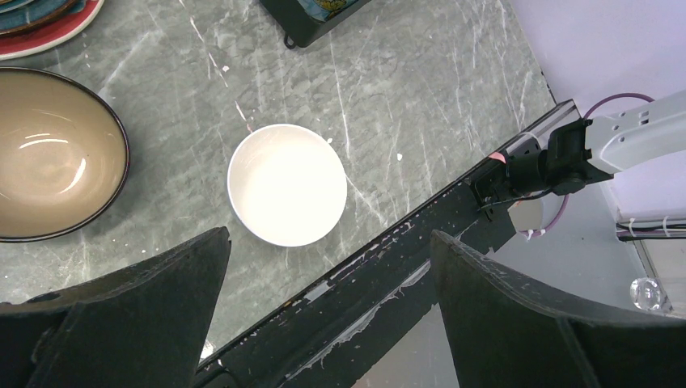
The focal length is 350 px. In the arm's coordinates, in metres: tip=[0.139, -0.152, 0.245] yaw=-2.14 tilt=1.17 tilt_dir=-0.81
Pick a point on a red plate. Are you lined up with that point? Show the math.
Red plate: at (20, 46)
Where the gripper would land if lowered straight down: (222, 257)
Error right in the picture: about -0.176 m
Error up in the picture: about 0.159 m
Picture right, in the arm's axes = (cos(yaw), sin(yaw)) = (cos(-2.14), sin(-2.14)) = (-0.539, -0.842)
Picture up, in the arm's axes = (-sin(yaw), cos(yaw)) = (0.842, -0.539)
Move = error right * picture right + error up * picture up = -0.176 * (-0.539, -0.842) + 0.159 * (0.842, -0.539) = (0.229, 0.062) m
New position = tip + move = (0.139, -0.152) + (0.229, 0.062) = (0.368, -0.090) m
Distance to move = sqrt(0.229^2 + 0.062^2) = 0.237 m
Lined up (within 0.02 m)? 0.237 >= 0.02, so no
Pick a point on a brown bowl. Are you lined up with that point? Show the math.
Brown bowl: at (63, 133)
Where the gripper would land if lowered straight down: (222, 257)
Error right in the picture: about -0.141 m
Error up in the picture: about 0.098 m
Picture right, in the arm's axes = (cos(yaw), sin(yaw)) = (cos(-2.14), sin(-2.14)) = (-0.539, -0.842)
Picture up, in the arm's axes = (-sin(yaw), cos(yaw)) = (0.842, -0.539)
Move = error right * picture right + error up * picture up = -0.141 * (-0.539, -0.842) + 0.098 * (0.842, -0.539) = (0.159, 0.066) m
New position = tip + move = (0.139, -0.152) + (0.159, 0.066) = (0.298, -0.086) m
Distance to move = sqrt(0.159^2 + 0.066^2) = 0.172 m
Lined up (within 0.02 m)? 0.172 >= 0.02, so no
